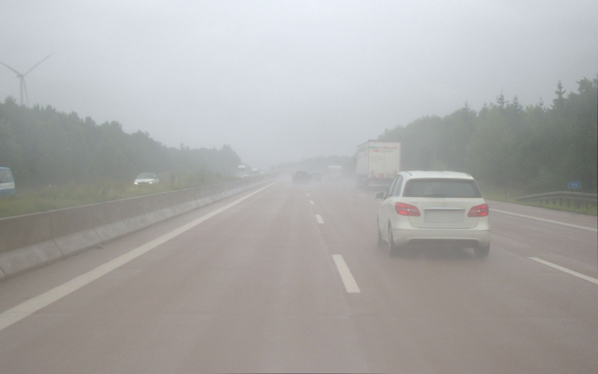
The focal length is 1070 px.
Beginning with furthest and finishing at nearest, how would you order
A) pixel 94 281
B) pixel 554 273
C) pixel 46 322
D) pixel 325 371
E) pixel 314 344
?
pixel 554 273 → pixel 94 281 → pixel 46 322 → pixel 314 344 → pixel 325 371

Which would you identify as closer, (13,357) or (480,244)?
(13,357)

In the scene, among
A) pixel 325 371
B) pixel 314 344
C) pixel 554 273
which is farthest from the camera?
pixel 554 273

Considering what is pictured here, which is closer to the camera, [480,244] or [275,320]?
[275,320]

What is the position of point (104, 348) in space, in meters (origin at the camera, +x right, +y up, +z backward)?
(-1.62, -1.39, -9.01)

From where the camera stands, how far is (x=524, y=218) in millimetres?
16749

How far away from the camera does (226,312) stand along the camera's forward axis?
11.6 m

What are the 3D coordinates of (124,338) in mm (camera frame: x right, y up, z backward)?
(-1554, -1386, -9600)

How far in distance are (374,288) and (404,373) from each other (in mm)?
6075

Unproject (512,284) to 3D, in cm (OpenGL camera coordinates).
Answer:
(341, -159, -1693)

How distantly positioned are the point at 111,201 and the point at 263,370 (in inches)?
602

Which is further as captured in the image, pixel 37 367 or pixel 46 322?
pixel 46 322

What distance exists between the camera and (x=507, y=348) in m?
9.48

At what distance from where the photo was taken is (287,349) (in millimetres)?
9133

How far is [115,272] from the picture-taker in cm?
1594

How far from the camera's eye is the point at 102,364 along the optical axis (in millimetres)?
8323

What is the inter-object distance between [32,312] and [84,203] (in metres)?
9.59

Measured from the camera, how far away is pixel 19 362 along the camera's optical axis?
8.37 meters

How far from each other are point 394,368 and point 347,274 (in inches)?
287

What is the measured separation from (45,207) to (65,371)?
1005 cm

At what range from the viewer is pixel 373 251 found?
17060 mm

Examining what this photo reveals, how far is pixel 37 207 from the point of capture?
17765 millimetres

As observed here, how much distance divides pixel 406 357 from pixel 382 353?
385 millimetres
